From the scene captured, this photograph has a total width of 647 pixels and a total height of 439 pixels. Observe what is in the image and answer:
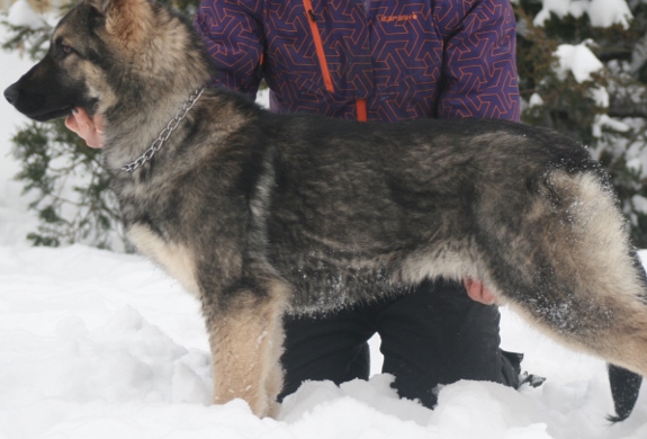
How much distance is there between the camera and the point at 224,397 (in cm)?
298

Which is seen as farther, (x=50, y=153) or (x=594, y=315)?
(x=50, y=153)

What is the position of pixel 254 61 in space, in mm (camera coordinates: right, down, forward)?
(-304, -701, 3551)

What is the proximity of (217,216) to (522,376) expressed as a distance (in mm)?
1821

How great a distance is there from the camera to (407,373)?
3.62 metres

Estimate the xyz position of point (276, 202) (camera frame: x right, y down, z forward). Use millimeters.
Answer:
(-180, -67, 3057)

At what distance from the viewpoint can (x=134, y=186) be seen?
3130 mm

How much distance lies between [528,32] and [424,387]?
3409 millimetres

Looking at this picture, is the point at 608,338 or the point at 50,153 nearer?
the point at 608,338

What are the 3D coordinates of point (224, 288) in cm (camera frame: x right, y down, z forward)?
(-36, 25, 294)

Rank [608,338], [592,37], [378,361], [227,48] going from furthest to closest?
[592,37] → [378,361] → [227,48] → [608,338]

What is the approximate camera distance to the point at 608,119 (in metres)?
5.97

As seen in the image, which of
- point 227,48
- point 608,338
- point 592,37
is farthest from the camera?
point 592,37

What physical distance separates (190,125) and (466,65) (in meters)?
1.20

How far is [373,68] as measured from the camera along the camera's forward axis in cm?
345

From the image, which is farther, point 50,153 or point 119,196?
point 50,153

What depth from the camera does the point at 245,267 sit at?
116 inches

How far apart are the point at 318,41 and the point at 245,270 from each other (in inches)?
44.0

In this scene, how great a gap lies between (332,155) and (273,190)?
26cm

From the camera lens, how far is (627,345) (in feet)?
9.01

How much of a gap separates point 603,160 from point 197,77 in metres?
4.09

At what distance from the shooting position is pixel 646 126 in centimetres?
606

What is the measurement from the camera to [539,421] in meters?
3.06
